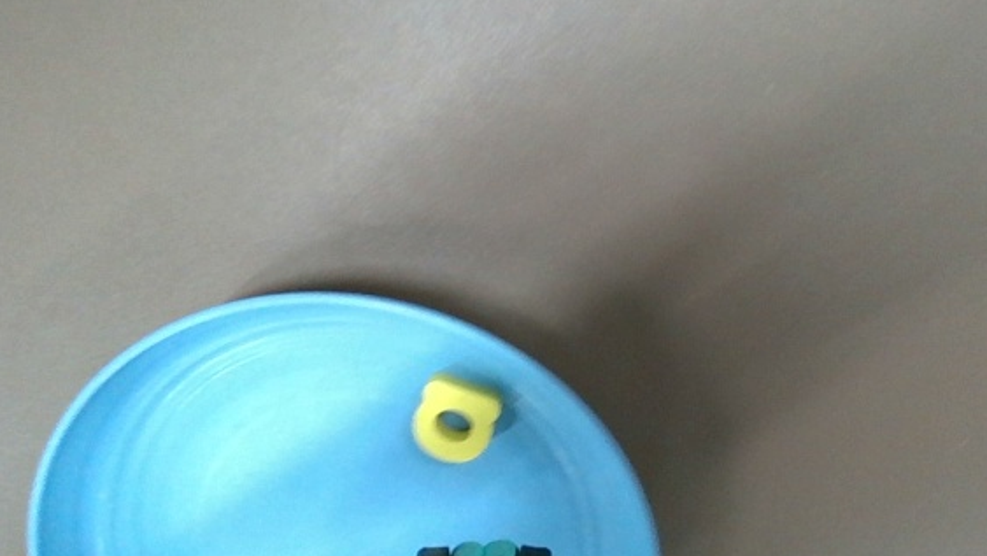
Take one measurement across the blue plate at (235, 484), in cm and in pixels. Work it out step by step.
Physical span ≈ 18.1 cm
Opposite edges: (31, 518), (622, 458)
Apparent span = sqrt((622 - 31)^2 + (518 - 458)^2) = 594 px
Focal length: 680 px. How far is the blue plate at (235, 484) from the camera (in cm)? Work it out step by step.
Distance = focal length * physical span / apparent span = 680 * 18.1 / 594 = 20.7 cm
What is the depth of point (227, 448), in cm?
21.6
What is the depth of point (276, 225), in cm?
20.3
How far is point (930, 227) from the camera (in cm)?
20.1
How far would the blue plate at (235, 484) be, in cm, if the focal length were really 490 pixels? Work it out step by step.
Distance = focal length * physical span / apparent span = 490 * 18.1 / 594 = 14.9 cm
